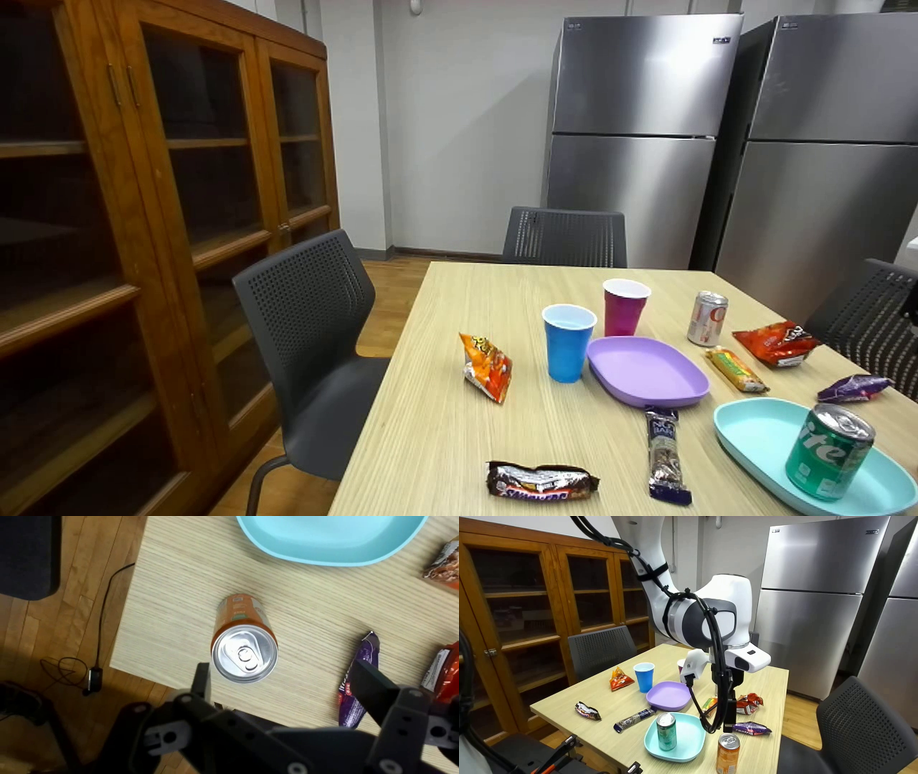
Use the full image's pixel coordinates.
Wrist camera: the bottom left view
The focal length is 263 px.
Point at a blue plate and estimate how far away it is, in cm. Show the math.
Pixel: (330, 538)
Endpoints: (250, 541), (410, 541)
Apparent size = 410 - 250 = 160 px
Actual size: about 15.6 cm
Depth = focal length * actual size / apparent size = 263 * 15.6 / 160 = 25.6 cm
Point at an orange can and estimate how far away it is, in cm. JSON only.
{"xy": [244, 652], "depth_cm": 21.1}
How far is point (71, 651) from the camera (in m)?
1.146
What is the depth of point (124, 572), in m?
1.007
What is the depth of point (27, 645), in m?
1.139
